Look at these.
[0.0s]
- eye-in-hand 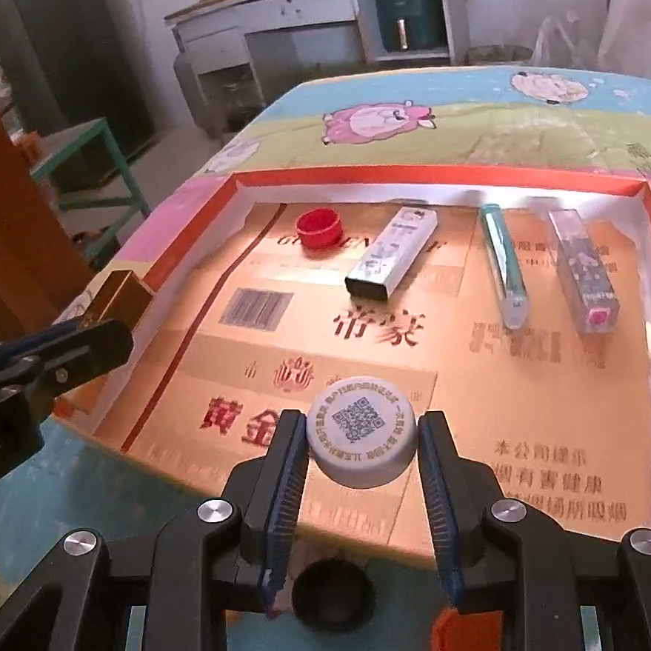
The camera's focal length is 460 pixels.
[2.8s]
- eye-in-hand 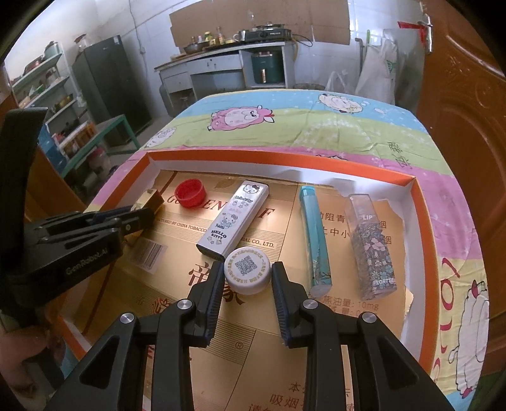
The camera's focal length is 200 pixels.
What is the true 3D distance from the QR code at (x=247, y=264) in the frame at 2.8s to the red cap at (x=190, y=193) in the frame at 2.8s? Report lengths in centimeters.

10.7 centimeters

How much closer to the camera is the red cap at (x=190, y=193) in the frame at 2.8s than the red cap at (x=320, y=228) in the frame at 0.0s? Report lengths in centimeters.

11.6 centimeters

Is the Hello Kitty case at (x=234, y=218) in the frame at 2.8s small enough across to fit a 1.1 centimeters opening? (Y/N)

N

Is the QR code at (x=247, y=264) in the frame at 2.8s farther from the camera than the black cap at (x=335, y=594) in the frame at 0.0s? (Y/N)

N

